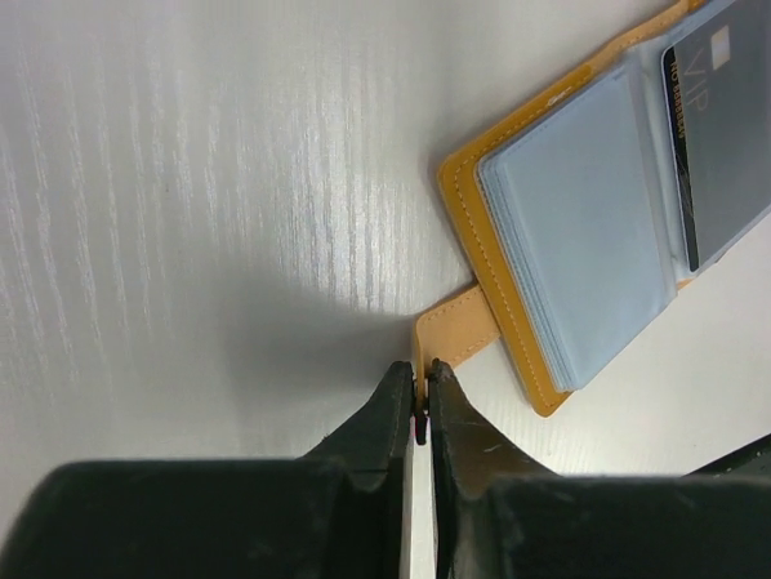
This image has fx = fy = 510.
<question>Pushing it away from the image centre, which direction does the thin credit card at column 717, row 70 go: right or left?</question>
<answer>right</answer>
<question>If a printed copy of the photo were rotated by 180 degrees twice, where would the thin credit card at column 717, row 70 be, right or left?</question>
<answer>right</answer>
